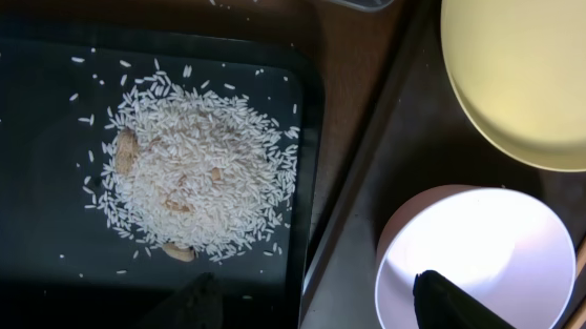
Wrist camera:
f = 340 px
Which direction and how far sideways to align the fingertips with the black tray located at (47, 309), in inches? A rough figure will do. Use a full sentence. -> The horizontal offset in the image from the tool tip to the black tray located at (47, 309) is 7in left.
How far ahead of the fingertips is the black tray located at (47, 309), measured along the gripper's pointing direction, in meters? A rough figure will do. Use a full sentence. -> The approach-axis offset between the TCP and the black tray located at (47, 309) is 0.09m.
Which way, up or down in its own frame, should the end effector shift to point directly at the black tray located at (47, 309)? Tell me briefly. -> Shift down.
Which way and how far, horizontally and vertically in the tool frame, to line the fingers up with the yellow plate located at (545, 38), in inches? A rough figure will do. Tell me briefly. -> It's 6in right and 2in up in the gripper's frame.
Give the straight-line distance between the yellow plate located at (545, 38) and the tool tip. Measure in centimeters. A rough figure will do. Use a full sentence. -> Measured at the fingertips, my distance to the yellow plate located at (545, 38) is 22cm.
